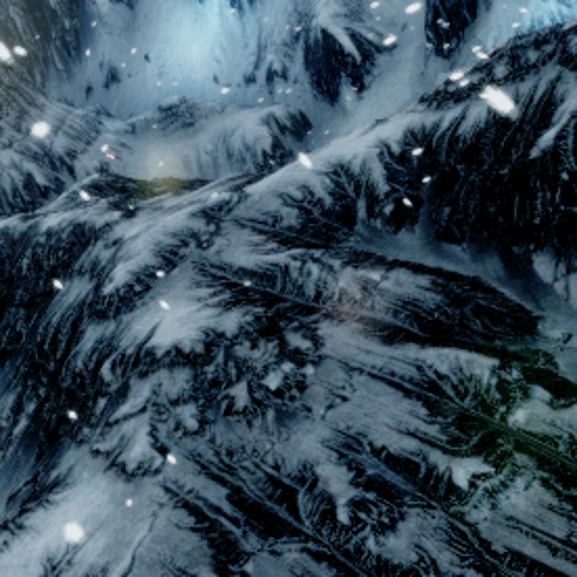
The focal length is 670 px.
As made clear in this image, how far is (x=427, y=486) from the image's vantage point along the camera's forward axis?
13.9ft

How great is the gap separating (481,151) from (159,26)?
21561mm

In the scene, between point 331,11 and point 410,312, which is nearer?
point 410,312

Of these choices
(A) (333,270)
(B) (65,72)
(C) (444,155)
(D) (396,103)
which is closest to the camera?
(A) (333,270)

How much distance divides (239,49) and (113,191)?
39.5 ft

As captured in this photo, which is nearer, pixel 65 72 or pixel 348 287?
pixel 348 287

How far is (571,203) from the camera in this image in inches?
219

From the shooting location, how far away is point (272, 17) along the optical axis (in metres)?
20.8

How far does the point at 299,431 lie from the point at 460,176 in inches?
123

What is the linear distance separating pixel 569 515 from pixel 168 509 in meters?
2.51

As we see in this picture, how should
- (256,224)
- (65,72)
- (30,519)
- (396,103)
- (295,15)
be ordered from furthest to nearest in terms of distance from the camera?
(65,72) → (295,15) → (396,103) → (256,224) → (30,519)

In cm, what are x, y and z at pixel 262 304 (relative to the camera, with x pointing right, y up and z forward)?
(-25, -12, 587)

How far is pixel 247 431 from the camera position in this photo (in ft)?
16.4

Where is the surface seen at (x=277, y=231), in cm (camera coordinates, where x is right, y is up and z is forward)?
(-14, 63, 708)

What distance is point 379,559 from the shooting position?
408 cm

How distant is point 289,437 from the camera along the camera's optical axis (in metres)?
4.83

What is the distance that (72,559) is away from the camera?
4705mm

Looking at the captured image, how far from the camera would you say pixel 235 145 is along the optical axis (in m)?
17.1

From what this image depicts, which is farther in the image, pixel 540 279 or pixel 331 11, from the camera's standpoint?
pixel 331 11

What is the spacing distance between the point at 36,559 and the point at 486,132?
5367 mm

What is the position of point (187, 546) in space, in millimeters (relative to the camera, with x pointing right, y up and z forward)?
(-665, -1632, 4407)

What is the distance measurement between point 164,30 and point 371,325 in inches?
879

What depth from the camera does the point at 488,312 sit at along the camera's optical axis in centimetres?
539
